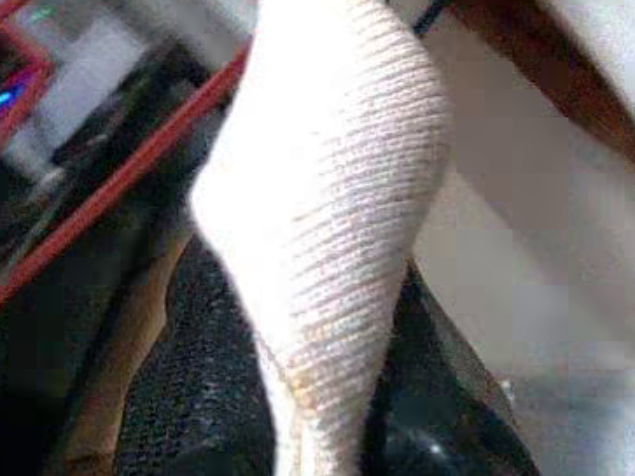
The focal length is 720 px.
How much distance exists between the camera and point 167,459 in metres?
0.059

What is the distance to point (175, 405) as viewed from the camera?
60 millimetres

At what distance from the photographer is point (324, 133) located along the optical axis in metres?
0.062

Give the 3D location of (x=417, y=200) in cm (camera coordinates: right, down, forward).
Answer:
(0.8, -0.3, 6.3)

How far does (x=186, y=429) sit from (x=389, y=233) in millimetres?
23

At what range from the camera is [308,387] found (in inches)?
2.30

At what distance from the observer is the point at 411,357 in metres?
0.062

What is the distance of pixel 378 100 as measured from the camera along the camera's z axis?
0.207ft

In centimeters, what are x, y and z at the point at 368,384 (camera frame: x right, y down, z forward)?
(0.4, 1.2, 6.1)

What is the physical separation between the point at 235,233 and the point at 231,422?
0.052 ft

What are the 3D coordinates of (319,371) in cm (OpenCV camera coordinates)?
(0.0, 1.1, 5.9)

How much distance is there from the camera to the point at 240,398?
5.9cm

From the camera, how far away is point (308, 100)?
0.064 m

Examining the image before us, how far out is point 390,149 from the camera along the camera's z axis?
0.061m
